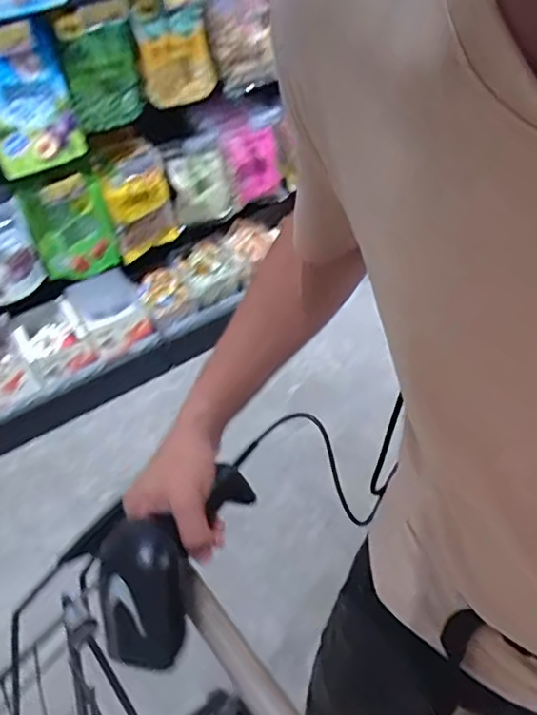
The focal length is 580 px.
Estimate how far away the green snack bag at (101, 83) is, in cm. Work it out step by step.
Edges: (92, 30), (118, 127)
Real span ~ 23.2 cm
Span in the image = sqrt((118 - 92)**2 + (127 - 30)**2) = 100 px
Depth = focal length * real span / span in the image = 580 * 23.2 / 100 = 134.6 cm
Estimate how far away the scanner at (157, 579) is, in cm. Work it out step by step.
Edges: (219, 463), (120, 662)
Real span ~ 17.5 cm
Span in the image = sqrt((219 - 120)**2 + (662 - 463)**2) = 222 px
Depth = focal length * real span / span in the image = 580 * 17.5 / 222 = 45.7 cm
